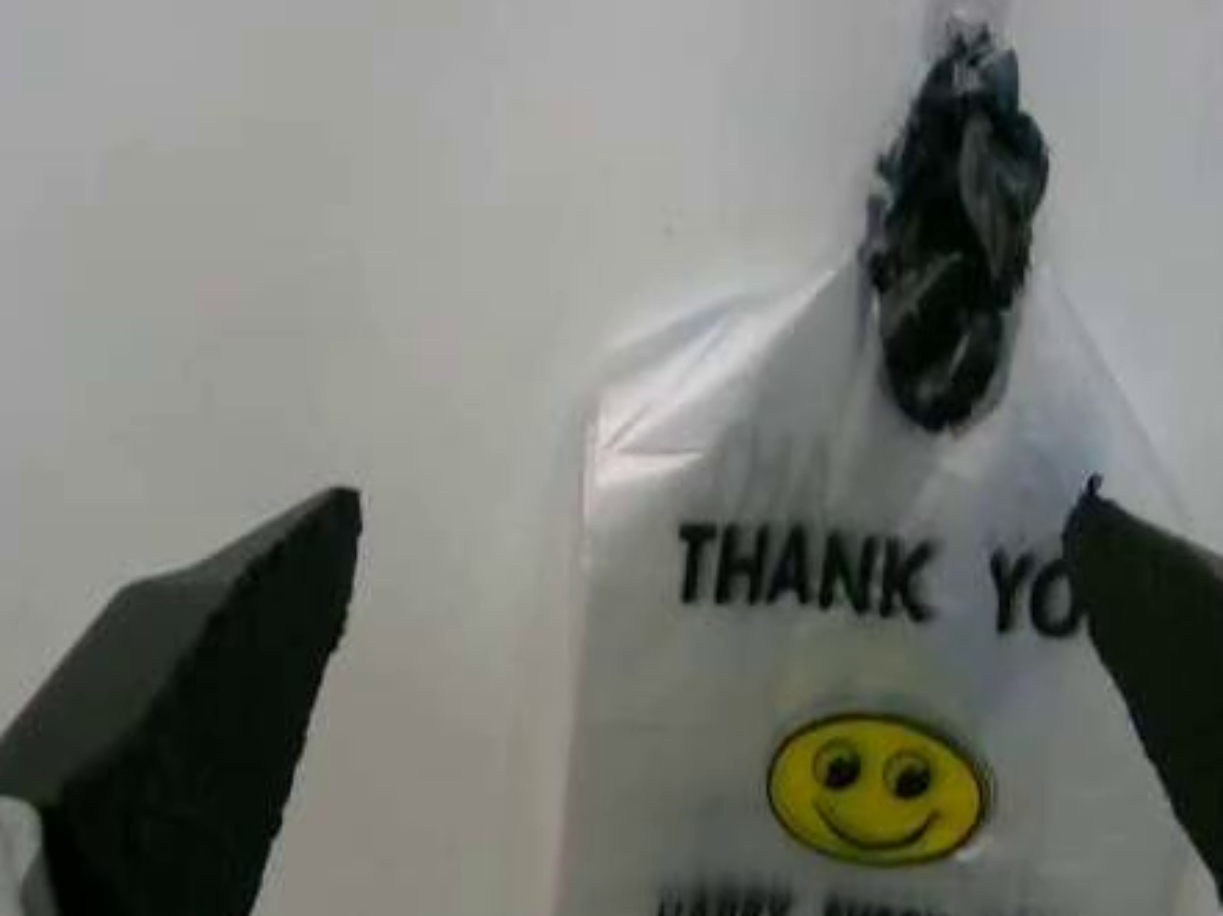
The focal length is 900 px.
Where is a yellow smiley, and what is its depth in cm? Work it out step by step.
Pixel: (870, 790)
Opposite edges: (770, 790), (986, 790)
Apparent span = 986 - 770 = 216 px
Actual span ≈ 10.9 cm
Depth = focal length * actual span / apparent span = 900 * 10.9 / 216 = 45.4 cm
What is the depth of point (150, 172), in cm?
36.4
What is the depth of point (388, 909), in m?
0.450
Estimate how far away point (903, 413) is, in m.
0.422
